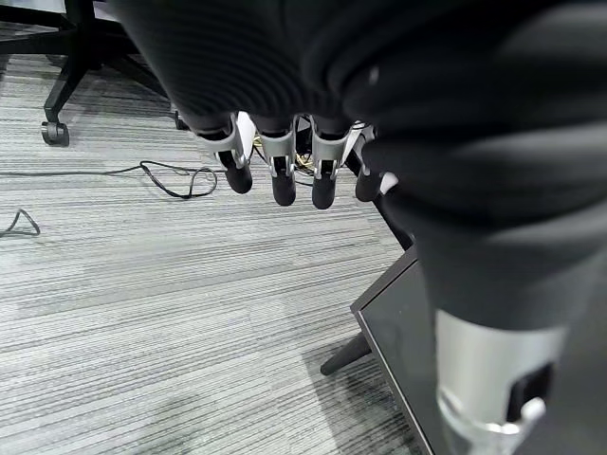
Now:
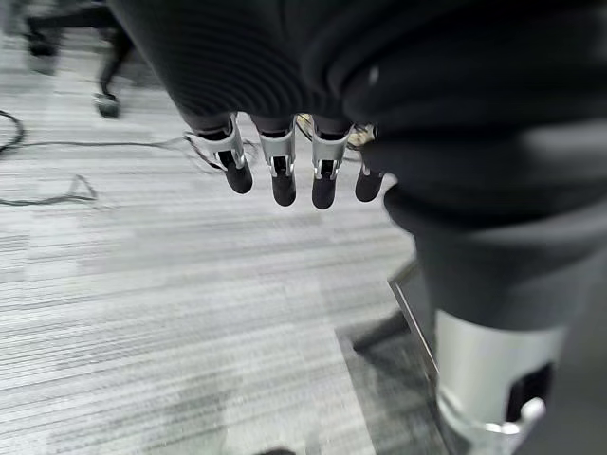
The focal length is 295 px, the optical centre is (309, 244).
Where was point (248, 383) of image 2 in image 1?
[214, 421]
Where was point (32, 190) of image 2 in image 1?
out of view
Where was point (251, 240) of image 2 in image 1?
[213, 268]
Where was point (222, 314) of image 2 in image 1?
[183, 349]
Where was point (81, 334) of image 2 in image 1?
[23, 385]
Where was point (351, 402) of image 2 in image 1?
[321, 425]
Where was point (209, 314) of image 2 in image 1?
[168, 350]
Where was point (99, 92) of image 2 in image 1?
[45, 119]
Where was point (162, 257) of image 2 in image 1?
[115, 292]
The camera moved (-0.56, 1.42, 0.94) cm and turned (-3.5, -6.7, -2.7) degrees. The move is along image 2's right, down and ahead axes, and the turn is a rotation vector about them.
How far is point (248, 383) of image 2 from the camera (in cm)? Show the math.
In image 1: (214, 421)
Lens distortion: small
Corrected for the turn = (214, 421) rotated by (3.5, 6.7, 2.7) degrees = (246, 389)
Shift in y = 389 - 383 = 6 px, too small to triangulate
Depth by eye ≈ 53.2 cm
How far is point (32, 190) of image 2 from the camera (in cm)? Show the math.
In image 1: out of view, so can't triangulate
Depth by eye ≈ 64.5 cm
